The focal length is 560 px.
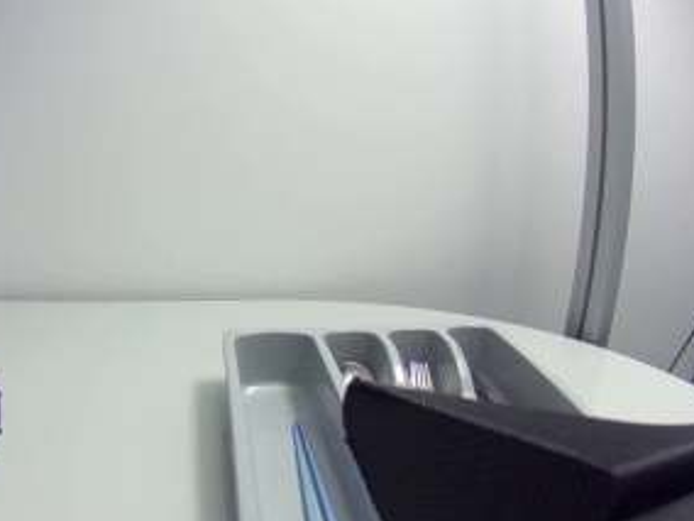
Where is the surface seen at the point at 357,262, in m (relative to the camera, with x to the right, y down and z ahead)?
(0.018, 0.004, 0.867)

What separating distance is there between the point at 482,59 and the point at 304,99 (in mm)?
312

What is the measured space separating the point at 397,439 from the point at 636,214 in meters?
1.10

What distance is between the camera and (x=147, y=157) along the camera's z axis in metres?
0.73

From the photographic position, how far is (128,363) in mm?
551

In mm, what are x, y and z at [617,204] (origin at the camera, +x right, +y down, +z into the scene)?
(371, -70, 685)

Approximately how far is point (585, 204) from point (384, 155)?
1.021 feet

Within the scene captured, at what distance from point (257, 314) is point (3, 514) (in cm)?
47.2

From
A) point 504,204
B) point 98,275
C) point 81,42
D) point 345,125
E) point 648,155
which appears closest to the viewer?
point 81,42

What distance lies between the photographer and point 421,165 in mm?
861

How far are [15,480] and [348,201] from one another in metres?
0.61

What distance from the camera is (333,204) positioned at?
832 millimetres

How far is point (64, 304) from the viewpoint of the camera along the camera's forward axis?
70.1cm

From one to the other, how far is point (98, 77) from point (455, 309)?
26.55 inches

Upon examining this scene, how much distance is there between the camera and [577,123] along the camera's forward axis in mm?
938

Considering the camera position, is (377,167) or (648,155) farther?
(648,155)

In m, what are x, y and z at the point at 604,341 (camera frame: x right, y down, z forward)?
(0.374, 0.110, 0.725)

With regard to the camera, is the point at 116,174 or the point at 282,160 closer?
the point at 116,174

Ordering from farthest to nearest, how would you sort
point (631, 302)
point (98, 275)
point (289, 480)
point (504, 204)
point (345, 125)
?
1. point (631, 302)
2. point (504, 204)
3. point (345, 125)
4. point (98, 275)
5. point (289, 480)

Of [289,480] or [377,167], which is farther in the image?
[377,167]

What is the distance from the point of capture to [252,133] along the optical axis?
77.1cm

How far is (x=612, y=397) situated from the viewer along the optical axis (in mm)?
551

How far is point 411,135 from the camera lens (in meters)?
0.84
